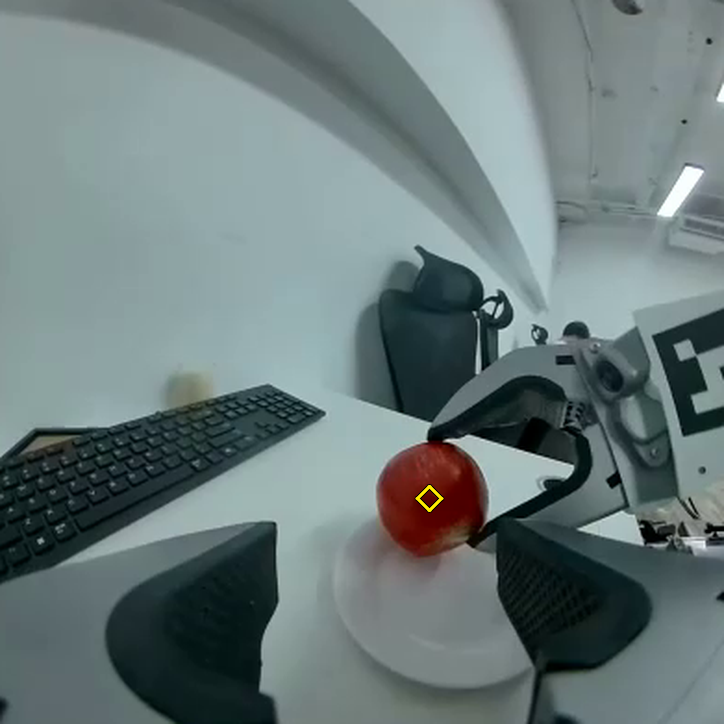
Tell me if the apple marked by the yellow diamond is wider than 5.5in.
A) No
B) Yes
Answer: A
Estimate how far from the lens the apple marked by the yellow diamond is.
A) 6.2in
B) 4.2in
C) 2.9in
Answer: A
